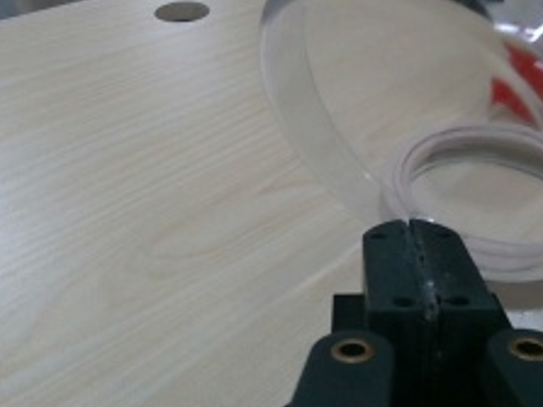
Query: In the actual world, the point at x=188, y=127 is how far from the point at x=351, y=227?
Result: Approx. 14.2 cm
Query: In three-dimensional space, how far apart are the point at x=281, y=135 and the point at x=88, y=293?
Result: Approx. 15.6 cm
Query: For this image, determine the depth of the point at x=351, y=227.
Result: Approx. 28.7 cm
Query: Straight-line distance, the point at x=198, y=30 to the point at x=269, y=174?
Result: Approx. 21.6 cm
Query: Pick the farther one: the point at x=198, y=30 or the point at x=88, y=293.
Result: The point at x=198, y=30
Query: Pick the farther one: the point at x=108, y=3 or the point at x=188, y=127.
Result: The point at x=108, y=3
Query: Need depth of the point at x=269, y=174 from the camera.
Result: Approx. 32.7 cm
